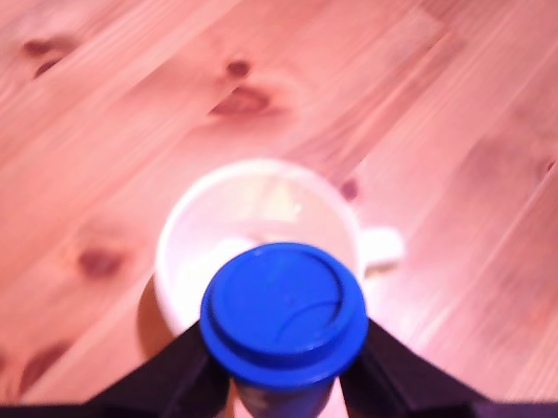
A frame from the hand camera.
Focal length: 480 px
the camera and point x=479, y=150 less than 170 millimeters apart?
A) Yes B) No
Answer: B
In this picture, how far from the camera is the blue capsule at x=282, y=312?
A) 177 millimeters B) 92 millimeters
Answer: B
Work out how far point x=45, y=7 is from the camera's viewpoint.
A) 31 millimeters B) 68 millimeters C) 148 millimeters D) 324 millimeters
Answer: D
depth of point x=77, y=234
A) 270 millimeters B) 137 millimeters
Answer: A
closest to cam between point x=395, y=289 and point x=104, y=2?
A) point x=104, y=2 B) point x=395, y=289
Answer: B
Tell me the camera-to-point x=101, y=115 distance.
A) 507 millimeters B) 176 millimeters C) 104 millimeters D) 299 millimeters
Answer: D
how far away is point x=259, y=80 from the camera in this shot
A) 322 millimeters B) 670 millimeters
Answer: A
